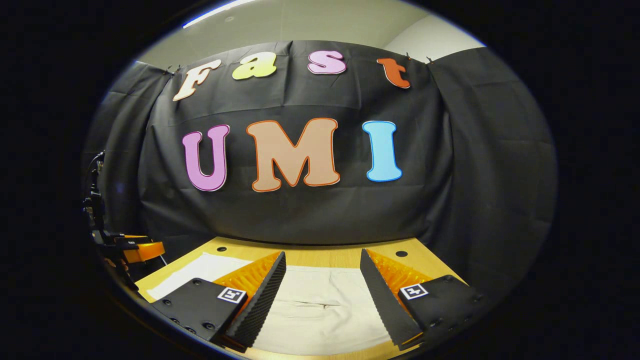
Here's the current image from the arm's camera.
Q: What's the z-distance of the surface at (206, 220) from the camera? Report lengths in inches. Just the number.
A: 24.2
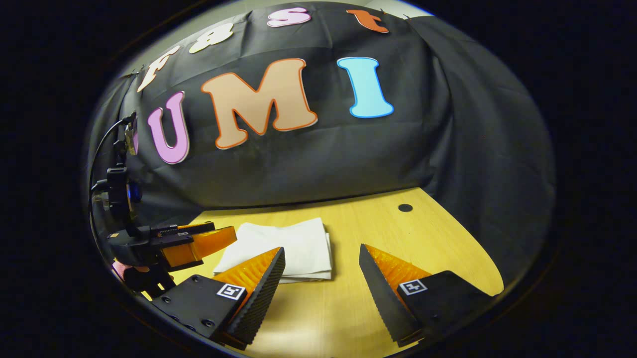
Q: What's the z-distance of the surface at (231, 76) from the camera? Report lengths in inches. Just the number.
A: 14.2
